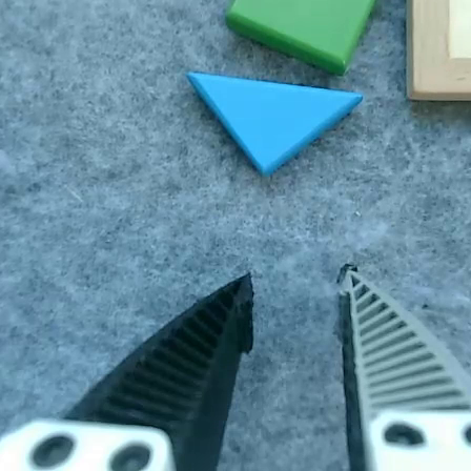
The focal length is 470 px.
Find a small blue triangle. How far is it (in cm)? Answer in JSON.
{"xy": [272, 114], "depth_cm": 12.2}
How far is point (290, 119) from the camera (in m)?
0.12
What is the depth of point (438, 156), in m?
0.13
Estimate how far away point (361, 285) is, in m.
0.11
